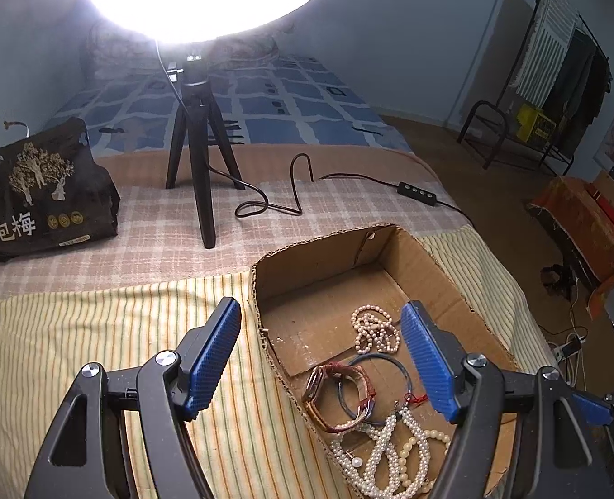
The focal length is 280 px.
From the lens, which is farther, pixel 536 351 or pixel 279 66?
pixel 279 66

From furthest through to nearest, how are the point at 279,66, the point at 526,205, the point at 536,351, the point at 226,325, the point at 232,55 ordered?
1. the point at 526,205
2. the point at 279,66
3. the point at 232,55
4. the point at 536,351
5. the point at 226,325

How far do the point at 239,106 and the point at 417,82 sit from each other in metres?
1.483

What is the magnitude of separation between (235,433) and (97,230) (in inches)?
10.23

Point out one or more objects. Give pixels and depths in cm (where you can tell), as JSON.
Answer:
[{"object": "black tripod", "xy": [195, 163], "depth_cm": 26.4}, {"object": "black printed bag", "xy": [32, 190]}, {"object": "red-brown strapped watch", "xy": [340, 391], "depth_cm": 21.7}, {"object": "clothes rack", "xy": [557, 81]}, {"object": "coiled white pearl necklace", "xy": [381, 457]}, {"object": "shallow cardboard box", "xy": [317, 271], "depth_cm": 27.6}]

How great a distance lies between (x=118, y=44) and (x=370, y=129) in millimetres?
885

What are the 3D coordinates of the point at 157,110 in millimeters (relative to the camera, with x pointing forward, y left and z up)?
(530, 358, 320)

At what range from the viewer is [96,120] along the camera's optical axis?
1.564ft

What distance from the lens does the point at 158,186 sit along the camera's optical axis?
0.350 metres

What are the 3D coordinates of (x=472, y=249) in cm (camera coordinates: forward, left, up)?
(37.0, -25.0, -0.3)

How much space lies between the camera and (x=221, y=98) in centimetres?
63.0

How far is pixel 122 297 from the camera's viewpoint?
232mm

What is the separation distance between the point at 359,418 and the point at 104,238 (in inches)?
12.98

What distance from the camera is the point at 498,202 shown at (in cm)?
124.5

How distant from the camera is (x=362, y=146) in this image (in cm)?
53.3

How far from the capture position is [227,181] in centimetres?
38.4

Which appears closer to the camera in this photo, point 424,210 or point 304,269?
point 304,269

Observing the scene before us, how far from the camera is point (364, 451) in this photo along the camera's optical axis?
0.600ft
